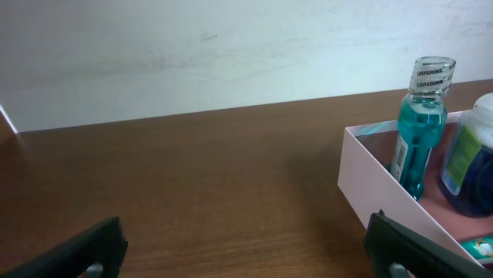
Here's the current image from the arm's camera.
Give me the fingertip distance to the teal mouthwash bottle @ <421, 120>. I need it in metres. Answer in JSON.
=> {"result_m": 0.227}
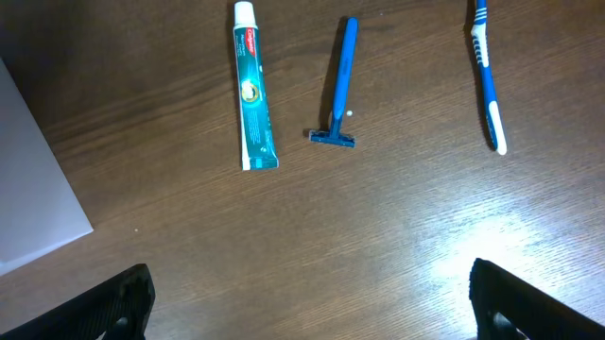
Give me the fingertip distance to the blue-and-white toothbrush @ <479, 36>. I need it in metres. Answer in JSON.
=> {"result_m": 0.283}
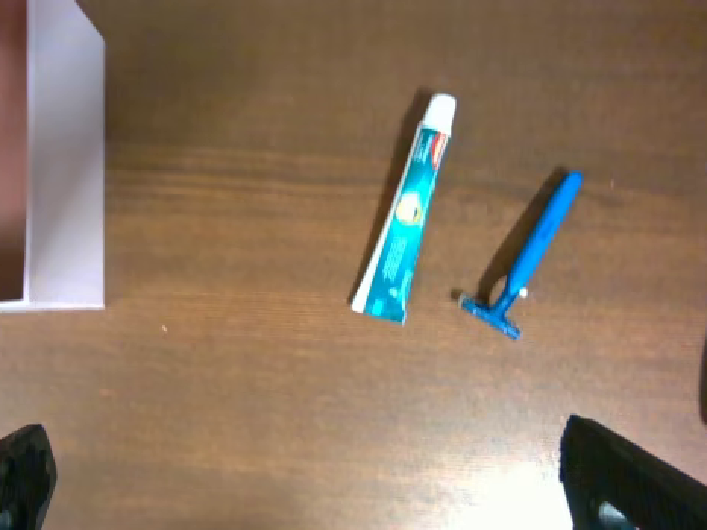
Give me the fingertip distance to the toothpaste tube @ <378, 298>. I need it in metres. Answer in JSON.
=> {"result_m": 0.227}
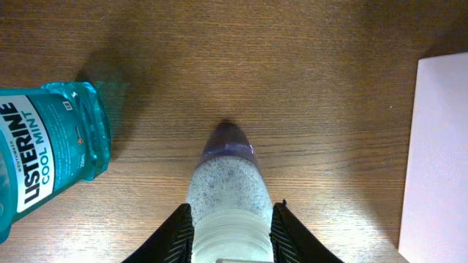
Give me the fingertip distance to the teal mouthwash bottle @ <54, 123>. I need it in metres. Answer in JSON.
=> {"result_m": 0.122}
